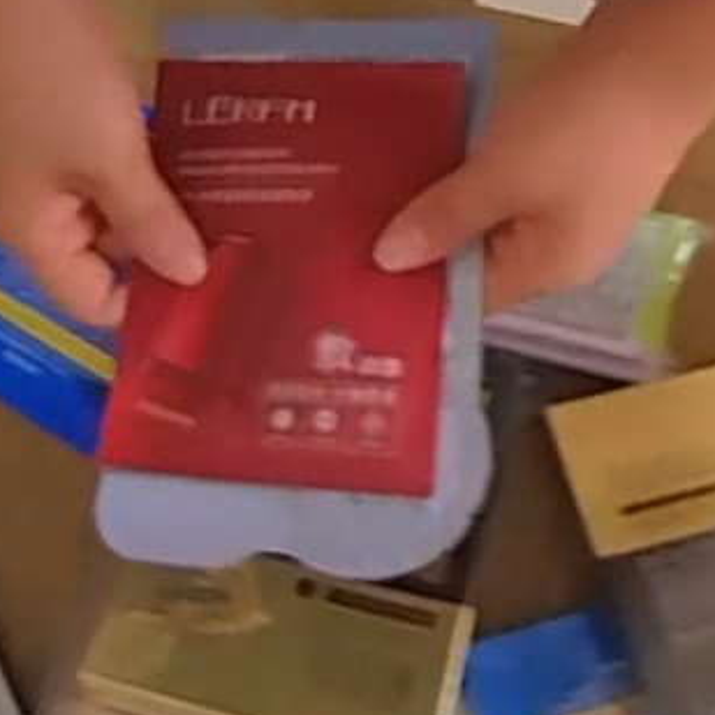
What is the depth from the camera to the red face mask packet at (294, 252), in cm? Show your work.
Edge pixels: (283, 59), (283, 487)
Physical size parallel to the image plane: about 14.3 cm
Size in the image = 487 - 59 = 428 px
Focal length: about 1400 px
Depth = focal length * physical size / size in the image = 1400 * 14.3 / 428 = 46.8 cm
